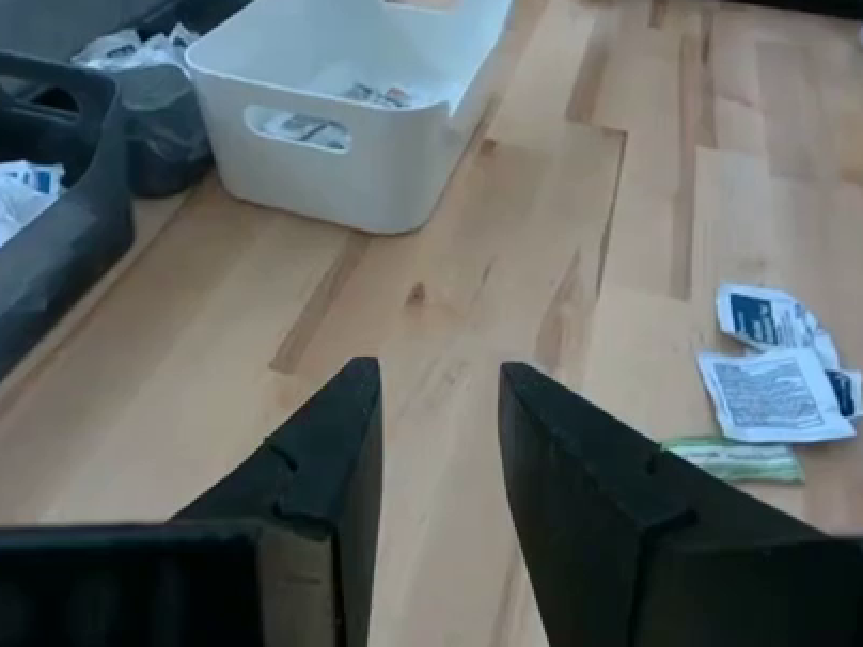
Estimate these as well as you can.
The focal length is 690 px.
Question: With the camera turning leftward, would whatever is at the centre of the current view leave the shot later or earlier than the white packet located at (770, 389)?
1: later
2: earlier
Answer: 1

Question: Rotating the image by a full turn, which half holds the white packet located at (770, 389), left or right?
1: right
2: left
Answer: 1

